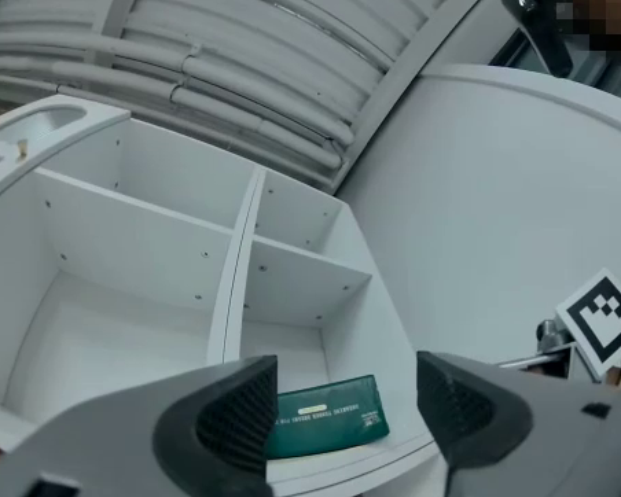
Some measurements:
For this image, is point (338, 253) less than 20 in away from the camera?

No

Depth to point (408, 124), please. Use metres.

Roughly 1.056 m

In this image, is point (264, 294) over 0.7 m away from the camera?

No

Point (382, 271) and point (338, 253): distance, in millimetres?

Roughly 417 mm

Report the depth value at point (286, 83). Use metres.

Roughly 1.230 m

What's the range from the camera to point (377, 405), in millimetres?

Roughly 190 mm

